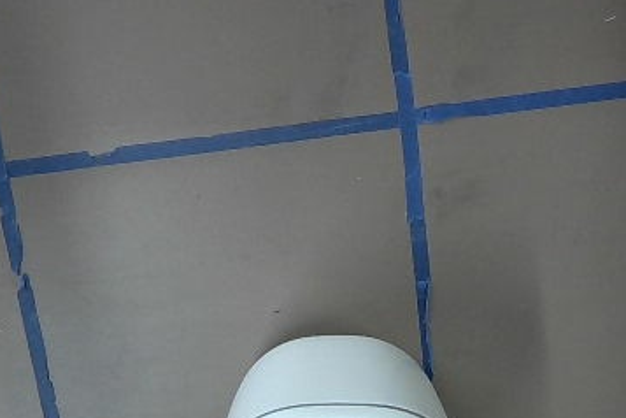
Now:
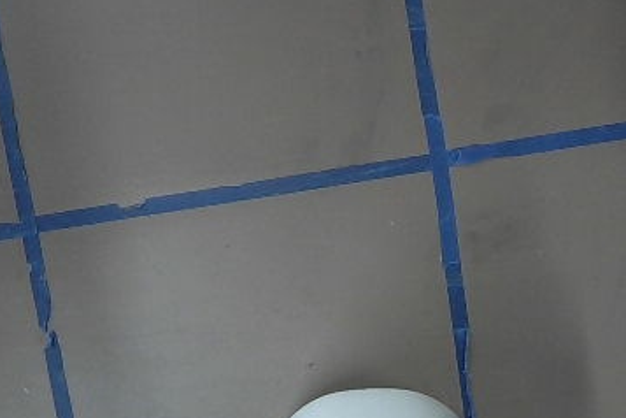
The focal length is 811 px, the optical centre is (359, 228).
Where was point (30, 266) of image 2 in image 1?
[1, 210]
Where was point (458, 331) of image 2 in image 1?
[420, 282]
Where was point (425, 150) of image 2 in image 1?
[394, 107]
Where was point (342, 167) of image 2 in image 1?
[312, 122]
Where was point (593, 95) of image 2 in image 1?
[561, 58]
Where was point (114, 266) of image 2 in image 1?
[86, 212]
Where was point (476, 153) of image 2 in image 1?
[444, 112]
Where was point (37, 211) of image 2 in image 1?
[8, 156]
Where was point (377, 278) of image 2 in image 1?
[344, 230]
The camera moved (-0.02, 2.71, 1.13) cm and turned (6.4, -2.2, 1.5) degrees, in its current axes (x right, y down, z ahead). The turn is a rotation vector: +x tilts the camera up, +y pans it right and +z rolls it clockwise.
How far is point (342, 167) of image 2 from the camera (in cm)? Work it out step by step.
Same point in image 1: (312, 122)
Lens distortion: small
Corrected for the turn = (312, 122) rotated by (-6.4, 2.2, -1.5) degrees = (342, 214)
Parallax in y = 214 - 167 = 47 px
Pixels from centre = 214 - 228 = -14 px
Depth = (focal length × move down - pixels from centre × move ahead) / parallax = (811 × 2.71 - (-14) × 1.13) / 47 = (2197.81 - (-15.82)) / 47 = 2213.63 / 47 = 47.1 cm
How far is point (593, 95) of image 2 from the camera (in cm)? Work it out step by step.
Same point in image 1: (561, 58)
Lens distortion: small
Corrected for the turn = (561, 58) rotated by (-6.4, 2.2, -1.5) degrees = (587, 144)
Parallax in y = 144 - 95 = 49 px
Pixels from centre = 144 - 228 = -84 px
Depth = (focal length × move down - pixels from centre × move ahead) / parallax = (811 × 2.71 - (-84) × 1.13) / 49 = (2197.81 - (-94.92)) / 49 = 2292.73 / 49 = 46.8 cm
